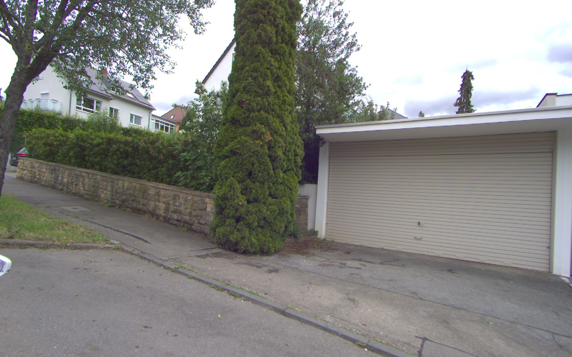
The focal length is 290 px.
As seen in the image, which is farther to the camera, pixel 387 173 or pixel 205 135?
pixel 387 173

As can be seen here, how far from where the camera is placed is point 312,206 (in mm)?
9626

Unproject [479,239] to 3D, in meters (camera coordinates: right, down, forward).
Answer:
(4.70, 1.24, 7.17)

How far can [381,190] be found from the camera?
8446 mm

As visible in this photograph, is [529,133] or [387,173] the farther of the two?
[387,173]

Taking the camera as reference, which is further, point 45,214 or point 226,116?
point 45,214

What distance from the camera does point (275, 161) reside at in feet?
20.3

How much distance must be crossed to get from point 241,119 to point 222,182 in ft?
4.25

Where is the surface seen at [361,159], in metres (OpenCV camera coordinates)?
(2.22, -0.77, 8.76)

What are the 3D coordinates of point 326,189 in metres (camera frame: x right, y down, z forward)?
(1.22, 0.09, 9.25)

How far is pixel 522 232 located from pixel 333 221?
4649 millimetres

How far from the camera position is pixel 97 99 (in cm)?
3445

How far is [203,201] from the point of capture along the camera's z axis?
275 inches

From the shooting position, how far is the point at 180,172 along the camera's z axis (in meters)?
7.43

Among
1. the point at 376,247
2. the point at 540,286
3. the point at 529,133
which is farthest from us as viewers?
the point at 376,247

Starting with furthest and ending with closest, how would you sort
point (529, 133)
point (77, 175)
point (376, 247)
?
point (77, 175) → point (376, 247) → point (529, 133)

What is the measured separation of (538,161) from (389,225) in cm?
362

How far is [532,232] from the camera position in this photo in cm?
666

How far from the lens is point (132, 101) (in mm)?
39890

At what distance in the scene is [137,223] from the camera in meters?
7.32

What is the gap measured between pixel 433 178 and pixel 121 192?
8918 mm

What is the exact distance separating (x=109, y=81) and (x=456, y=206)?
9549 mm

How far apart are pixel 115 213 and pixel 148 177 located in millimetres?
1288
